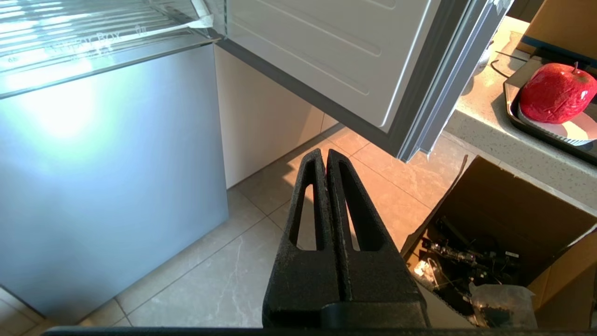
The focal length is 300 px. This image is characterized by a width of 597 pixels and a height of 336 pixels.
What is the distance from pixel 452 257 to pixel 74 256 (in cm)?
123.1

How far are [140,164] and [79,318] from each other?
0.57 m

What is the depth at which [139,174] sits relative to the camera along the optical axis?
2.594ft

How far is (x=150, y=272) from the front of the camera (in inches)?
42.29

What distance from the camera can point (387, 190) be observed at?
4.889ft

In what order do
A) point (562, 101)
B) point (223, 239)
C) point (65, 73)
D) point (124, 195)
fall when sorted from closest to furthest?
point (562, 101)
point (65, 73)
point (124, 195)
point (223, 239)

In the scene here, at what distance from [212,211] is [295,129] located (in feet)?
1.68

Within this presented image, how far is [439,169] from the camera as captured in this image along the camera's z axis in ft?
5.36

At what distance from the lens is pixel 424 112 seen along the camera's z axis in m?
0.37

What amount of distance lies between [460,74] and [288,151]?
1.11 meters

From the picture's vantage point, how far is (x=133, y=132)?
0.71m

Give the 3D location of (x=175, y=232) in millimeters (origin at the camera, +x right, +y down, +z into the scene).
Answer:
(-421, 222, 1030)

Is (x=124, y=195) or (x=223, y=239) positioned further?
(x=223, y=239)

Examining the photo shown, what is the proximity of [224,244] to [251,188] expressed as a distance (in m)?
0.29

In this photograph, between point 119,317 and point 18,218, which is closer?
point 18,218

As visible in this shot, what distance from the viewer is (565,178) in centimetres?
38.1

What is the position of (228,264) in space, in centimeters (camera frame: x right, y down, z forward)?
(-26.1, 36.4, 113.0)

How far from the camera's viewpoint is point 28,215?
63.8cm

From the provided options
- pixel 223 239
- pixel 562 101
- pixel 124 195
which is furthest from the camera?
pixel 223 239

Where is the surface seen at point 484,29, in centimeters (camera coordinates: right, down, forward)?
(19.7, -14.6, 31.5)

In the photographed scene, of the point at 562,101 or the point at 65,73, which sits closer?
the point at 562,101

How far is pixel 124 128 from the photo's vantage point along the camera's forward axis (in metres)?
0.69

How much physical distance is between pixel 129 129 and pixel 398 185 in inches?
48.26
